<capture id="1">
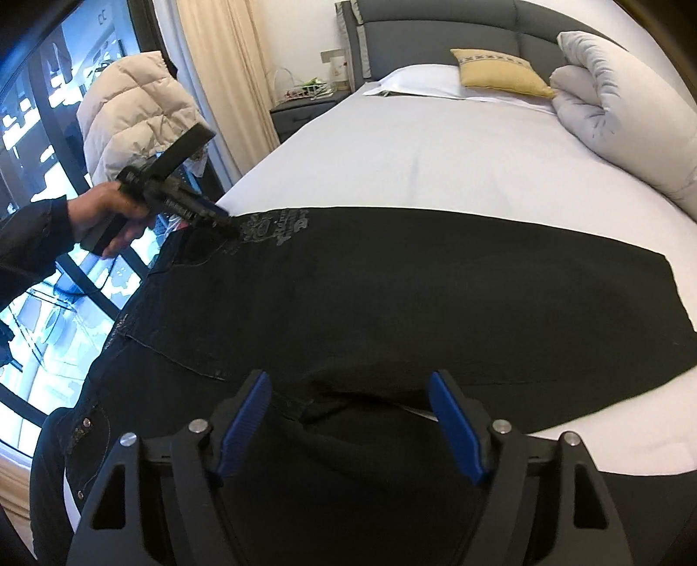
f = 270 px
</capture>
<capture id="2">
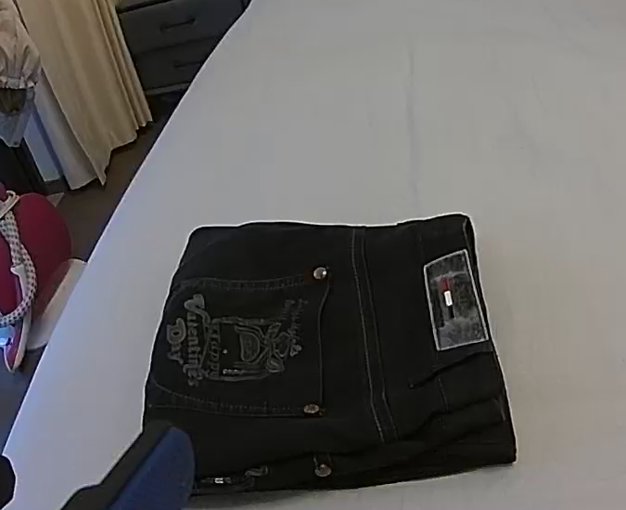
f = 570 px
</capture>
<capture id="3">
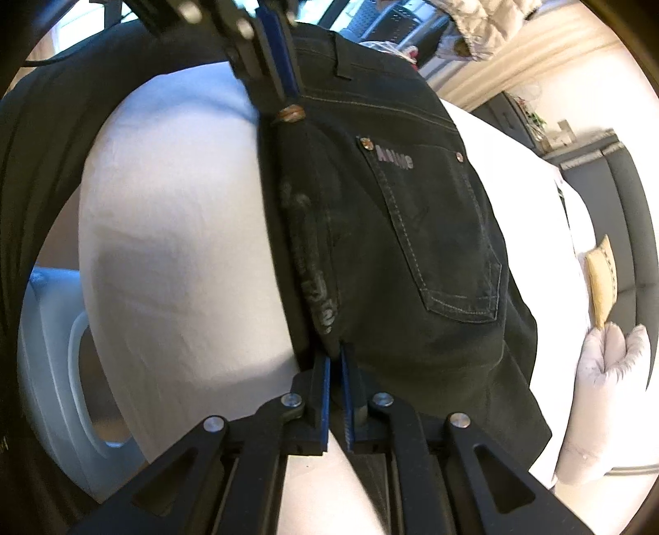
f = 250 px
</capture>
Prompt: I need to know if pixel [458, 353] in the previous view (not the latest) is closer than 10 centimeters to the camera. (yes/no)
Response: no

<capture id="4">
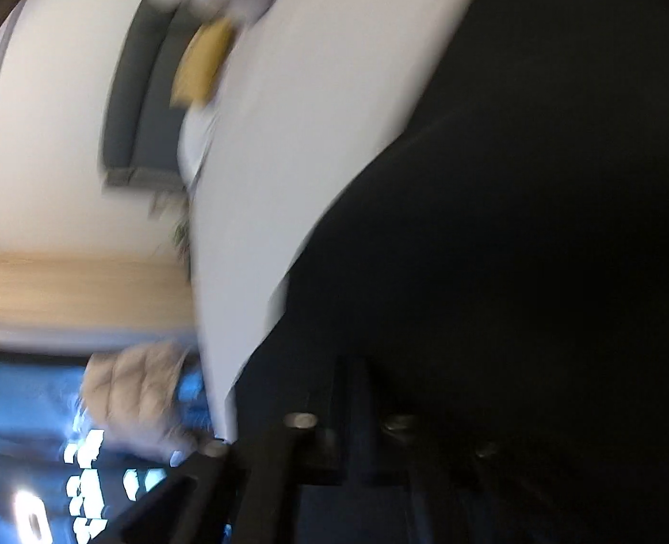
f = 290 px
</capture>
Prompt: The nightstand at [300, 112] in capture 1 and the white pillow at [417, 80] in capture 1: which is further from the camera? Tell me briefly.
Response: The nightstand is further away.

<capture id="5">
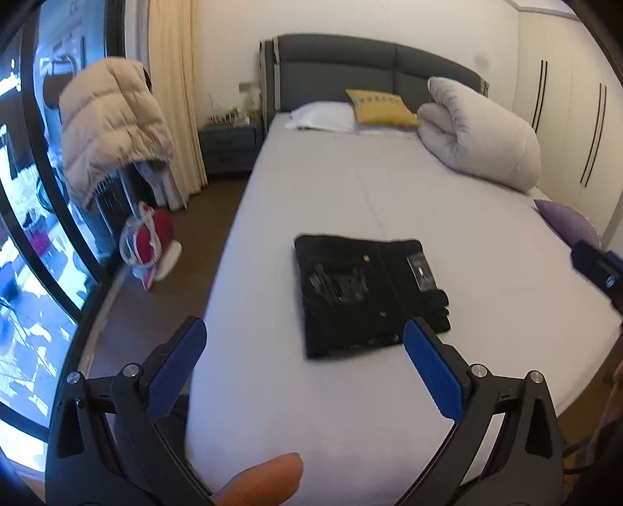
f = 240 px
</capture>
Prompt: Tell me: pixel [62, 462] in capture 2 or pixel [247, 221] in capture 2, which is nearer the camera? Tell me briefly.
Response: Pixel [62, 462] in capture 2 is in front.

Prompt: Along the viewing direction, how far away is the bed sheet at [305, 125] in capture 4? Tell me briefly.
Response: Approximately 22.1 centimeters.

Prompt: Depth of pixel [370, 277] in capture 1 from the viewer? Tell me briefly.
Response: 22.7 centimeters.

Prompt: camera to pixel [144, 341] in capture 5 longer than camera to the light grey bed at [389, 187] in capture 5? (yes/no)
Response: yes

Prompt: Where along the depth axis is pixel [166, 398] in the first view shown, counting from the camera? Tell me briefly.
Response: It's 17.1 centimeters away.

